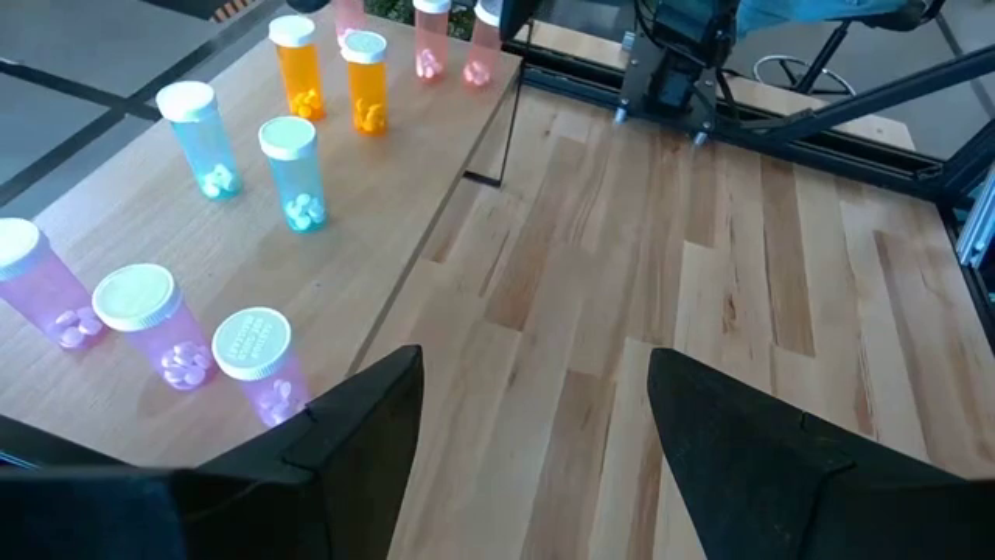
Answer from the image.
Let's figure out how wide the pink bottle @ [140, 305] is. about 2.4 centimetres
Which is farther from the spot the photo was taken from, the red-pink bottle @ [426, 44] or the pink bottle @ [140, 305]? the red-pink bottle
